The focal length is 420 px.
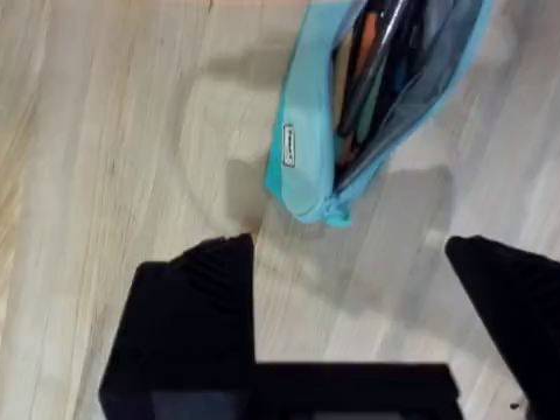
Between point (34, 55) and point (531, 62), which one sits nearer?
point (531, 62)

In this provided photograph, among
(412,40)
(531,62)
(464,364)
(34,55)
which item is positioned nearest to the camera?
(412,40)

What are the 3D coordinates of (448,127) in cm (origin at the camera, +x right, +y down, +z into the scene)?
(13.7, -6.7, 35.7)

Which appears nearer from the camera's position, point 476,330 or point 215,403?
point 215,403

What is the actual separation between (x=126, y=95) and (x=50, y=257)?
17.8 cm

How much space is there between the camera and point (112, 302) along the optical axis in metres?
0.412

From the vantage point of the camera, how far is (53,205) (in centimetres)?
39.6

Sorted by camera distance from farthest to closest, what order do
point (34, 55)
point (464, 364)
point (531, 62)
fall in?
1. point (464, 364)
2. point (34, 55)
3. point (531, 62)

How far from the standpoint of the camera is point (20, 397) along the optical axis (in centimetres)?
44.3

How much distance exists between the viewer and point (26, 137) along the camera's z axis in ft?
1.259

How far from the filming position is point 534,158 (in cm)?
35.8

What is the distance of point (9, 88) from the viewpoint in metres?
0.376

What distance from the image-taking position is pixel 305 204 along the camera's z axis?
0.317 m

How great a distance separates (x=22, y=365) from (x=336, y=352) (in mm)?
330

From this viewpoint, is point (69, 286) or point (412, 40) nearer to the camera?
point (412, 40)

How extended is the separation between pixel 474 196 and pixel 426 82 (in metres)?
0.125

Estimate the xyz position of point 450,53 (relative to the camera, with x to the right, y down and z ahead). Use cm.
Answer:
(10.7, -9.8, 27.4)

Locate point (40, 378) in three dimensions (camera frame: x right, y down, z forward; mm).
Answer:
(-256, 180, 437)

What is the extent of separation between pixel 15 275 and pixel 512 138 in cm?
47.5

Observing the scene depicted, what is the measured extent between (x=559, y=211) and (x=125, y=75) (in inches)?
15.16

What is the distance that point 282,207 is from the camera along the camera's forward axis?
38.0 centimetres

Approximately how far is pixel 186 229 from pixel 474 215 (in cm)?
25.3

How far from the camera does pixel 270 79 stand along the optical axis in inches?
14.13
